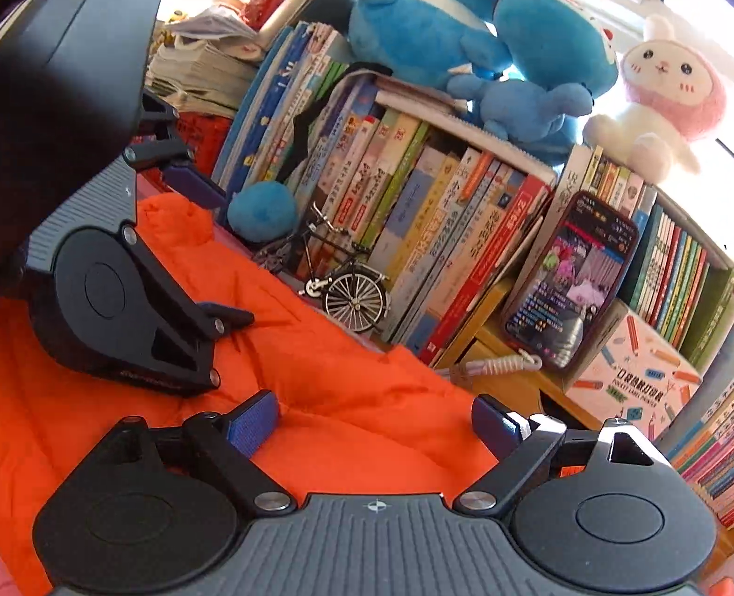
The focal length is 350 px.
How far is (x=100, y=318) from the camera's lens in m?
0.08

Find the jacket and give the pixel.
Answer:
(350, 368)

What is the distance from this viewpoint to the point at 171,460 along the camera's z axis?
0.08 m

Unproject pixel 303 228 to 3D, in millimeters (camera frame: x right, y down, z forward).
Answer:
(-72, -79, 386)

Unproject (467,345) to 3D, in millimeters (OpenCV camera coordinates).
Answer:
(92, 43, 311)

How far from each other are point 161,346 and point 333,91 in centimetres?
33.1

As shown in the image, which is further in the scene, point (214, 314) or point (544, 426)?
point (214, 314)

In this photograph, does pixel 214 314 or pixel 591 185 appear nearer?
pixel 214 314

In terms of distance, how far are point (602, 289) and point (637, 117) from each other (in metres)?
0.20

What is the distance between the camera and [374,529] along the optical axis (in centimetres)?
4.8

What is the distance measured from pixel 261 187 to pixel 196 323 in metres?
0.26

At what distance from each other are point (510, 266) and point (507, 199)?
0.204 feet

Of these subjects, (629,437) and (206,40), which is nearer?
(629,437)

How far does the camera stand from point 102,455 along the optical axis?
0.06m

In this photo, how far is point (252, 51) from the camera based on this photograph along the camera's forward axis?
342 millimetres

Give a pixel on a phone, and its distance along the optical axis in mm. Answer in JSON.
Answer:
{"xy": [570, 279], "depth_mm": 274}

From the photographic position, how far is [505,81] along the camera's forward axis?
0.28m

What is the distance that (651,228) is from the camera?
25.8 centimetres

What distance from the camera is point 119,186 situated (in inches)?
4.01

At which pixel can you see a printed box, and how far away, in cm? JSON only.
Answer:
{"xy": [635, 368], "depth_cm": 22.8}
